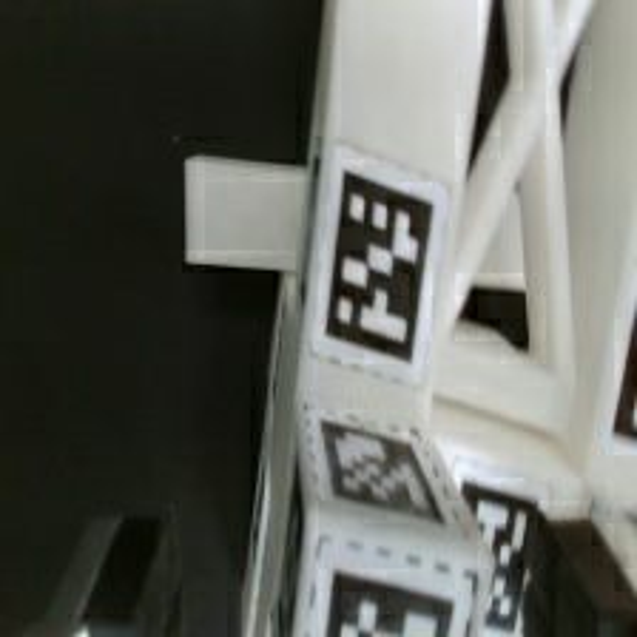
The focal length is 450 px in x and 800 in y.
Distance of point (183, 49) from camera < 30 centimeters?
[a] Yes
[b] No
[a]
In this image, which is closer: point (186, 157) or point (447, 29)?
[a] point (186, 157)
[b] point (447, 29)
[b]
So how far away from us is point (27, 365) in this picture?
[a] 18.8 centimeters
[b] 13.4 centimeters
[a]
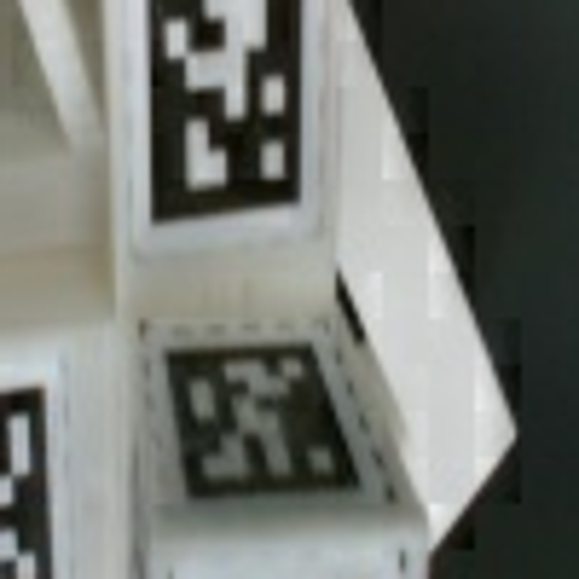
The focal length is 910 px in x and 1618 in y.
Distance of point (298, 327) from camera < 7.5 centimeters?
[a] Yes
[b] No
[b]
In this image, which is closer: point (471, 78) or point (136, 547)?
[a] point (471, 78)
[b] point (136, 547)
[b]
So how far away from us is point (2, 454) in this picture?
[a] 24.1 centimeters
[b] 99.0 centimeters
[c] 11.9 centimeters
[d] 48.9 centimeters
[c]
